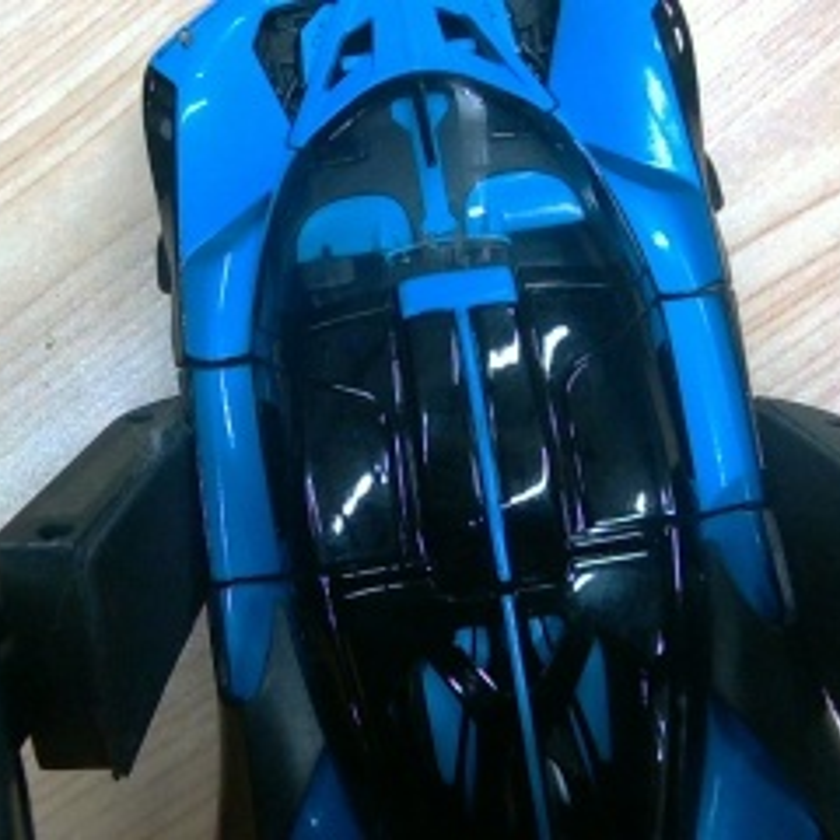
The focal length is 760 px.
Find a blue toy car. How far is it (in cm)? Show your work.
Position in the image: (446, 271)
Opposite edges: (201, 466), (745, 387)
Size in pixels = sqrt((745 - 201)**2 + (466 - 387)**2) = 550 px
Real size ~ 5.6 cm
Depth = focal length * real size / size in pixels = 760 * 5.6 / 550 = 7.7 cm
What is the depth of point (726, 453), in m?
0.075
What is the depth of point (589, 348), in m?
0.075
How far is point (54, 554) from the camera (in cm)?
6.1
